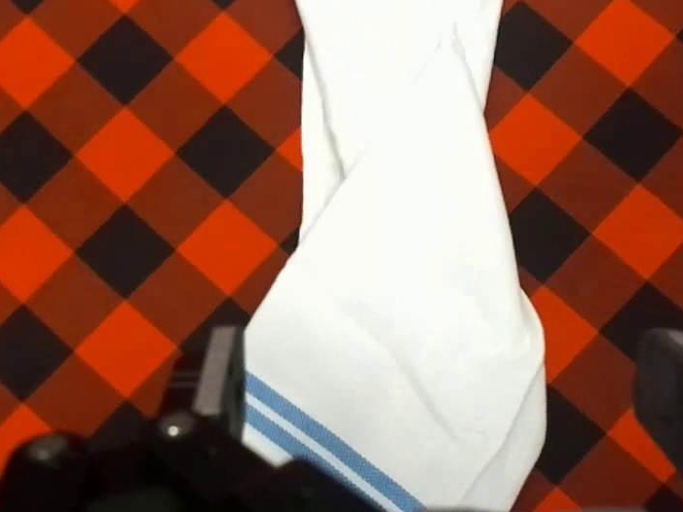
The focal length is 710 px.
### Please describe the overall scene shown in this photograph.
A white cloth with blue stripes lies loosely folded and twisted on a surface with a red and black checked pattern. Dark parts of a gripper are visible along the lower left and at the right edge of the view.

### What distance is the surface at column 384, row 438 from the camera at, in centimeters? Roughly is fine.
39 cm

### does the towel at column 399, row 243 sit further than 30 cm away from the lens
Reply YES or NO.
YES

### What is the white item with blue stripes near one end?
A cloth towel

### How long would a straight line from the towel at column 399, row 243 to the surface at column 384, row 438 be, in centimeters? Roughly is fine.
11 cm

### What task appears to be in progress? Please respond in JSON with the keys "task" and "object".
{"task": "handling or folding a cloth", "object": "white towel with blue stripes"}

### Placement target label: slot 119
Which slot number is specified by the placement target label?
The placement target label specifies slot 119.

